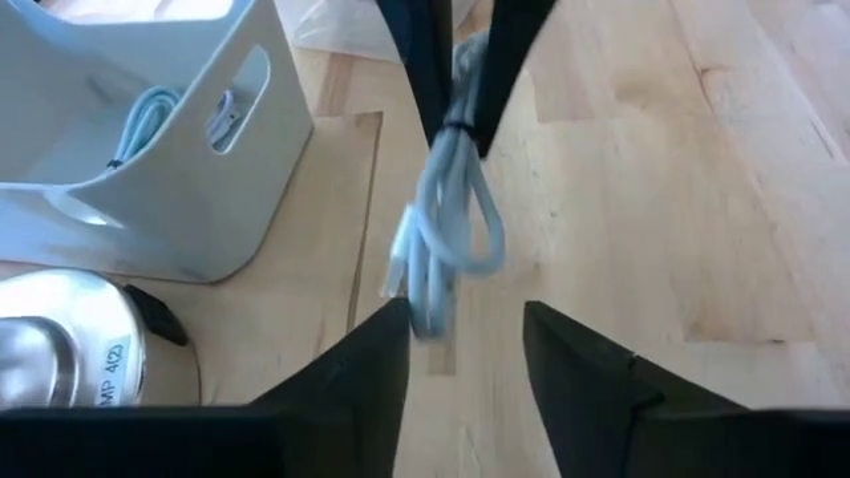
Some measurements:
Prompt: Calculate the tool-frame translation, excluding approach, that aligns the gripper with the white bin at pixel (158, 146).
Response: 10.0 centimetres to the left; 3.8 centimetres up

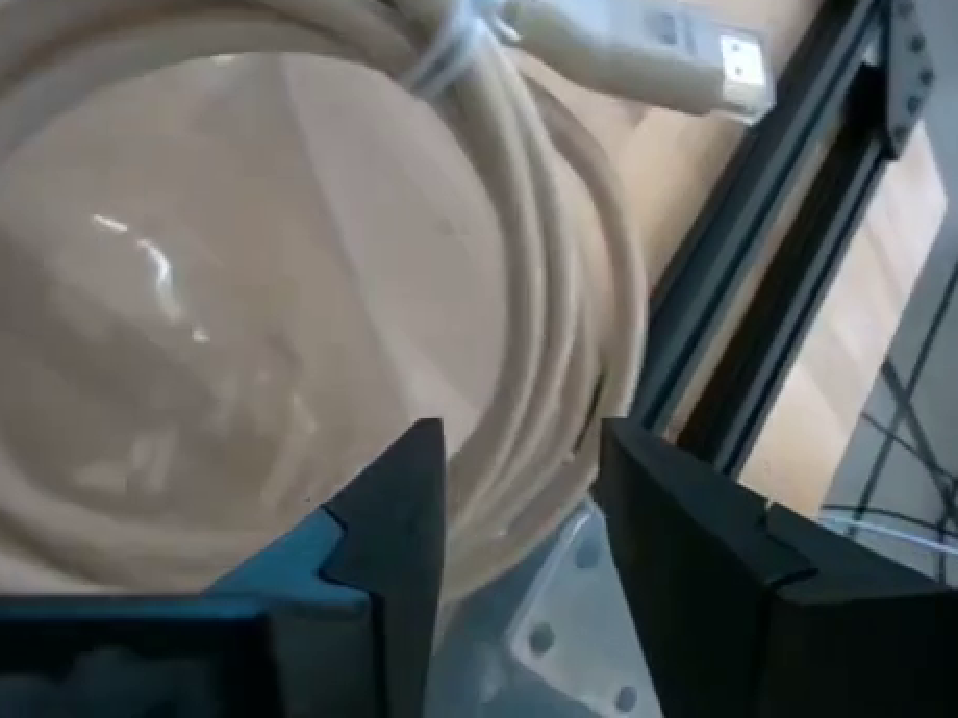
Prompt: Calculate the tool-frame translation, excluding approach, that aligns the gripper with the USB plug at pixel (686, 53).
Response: 2.7 centimetres to the right; 6.1 centimetres up

